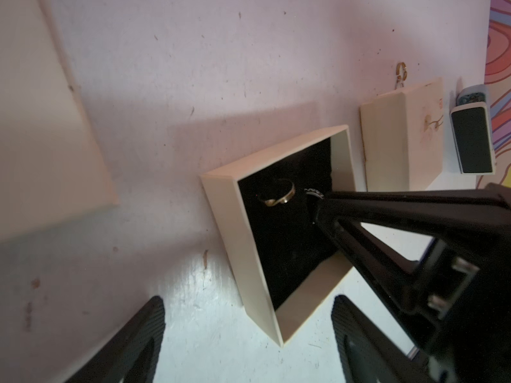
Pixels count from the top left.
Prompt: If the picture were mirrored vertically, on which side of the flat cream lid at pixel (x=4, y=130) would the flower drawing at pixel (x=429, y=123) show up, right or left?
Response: Right

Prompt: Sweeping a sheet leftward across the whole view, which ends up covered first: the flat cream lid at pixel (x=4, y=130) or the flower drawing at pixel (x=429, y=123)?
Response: The flower drawing

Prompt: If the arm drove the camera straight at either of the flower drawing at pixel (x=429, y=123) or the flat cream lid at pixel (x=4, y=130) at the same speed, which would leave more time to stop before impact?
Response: The flower drawing

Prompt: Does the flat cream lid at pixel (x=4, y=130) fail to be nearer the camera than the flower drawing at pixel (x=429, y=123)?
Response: No

